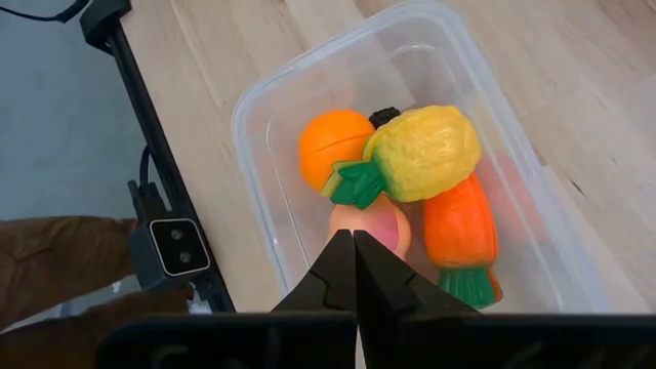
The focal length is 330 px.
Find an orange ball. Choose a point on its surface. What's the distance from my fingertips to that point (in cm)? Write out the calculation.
Where the fingertips would meet: pixel (358, 242), depth ≈ 10.9 cm
Orange ball: pixel (338, 131), depth ≈ 19.4 cm
Forward = object depth - fingertip depth = 19.4 - 10.9 = 8.5 cm
Right of the fingertips ≈ -0.3 cm
Down from the fingertips ≈ -5.0 cm
Distance = sqrt(forward^2 + right^2 + down^2) = sqrt(8.5^2 + (-0.3)^2 + (-5.0)^2) = 9.9 cm
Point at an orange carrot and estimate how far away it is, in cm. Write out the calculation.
Location: (461, 241)
Opposite edges: (427, 253), (497, 235)
Size in the image = sqrt((497 - 427)^2 + (253 - 235)^2) = 72 px
Real size ≈ 3.8 cm
Depth = focal length * real size / size in the image = 330 * 3.8 / 72 = 17.4 cm
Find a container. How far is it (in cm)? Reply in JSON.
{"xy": [404, 63], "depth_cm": 23.5}
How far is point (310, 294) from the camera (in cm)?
6.4
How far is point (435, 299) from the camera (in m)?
0.062
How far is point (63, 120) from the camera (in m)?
1.512
